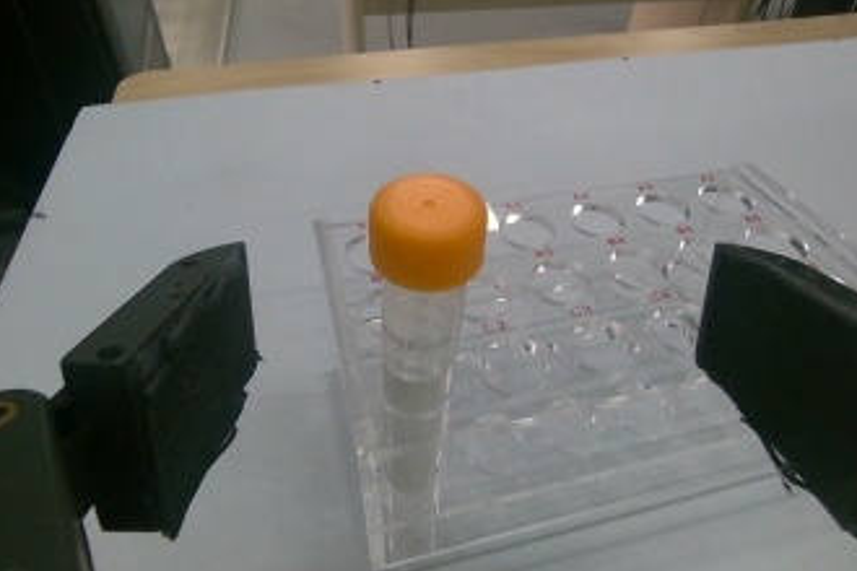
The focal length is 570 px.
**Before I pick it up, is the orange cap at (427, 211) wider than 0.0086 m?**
Yes.

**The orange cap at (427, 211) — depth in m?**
The camera is 0.097 m from the orange cap at (427, 211).

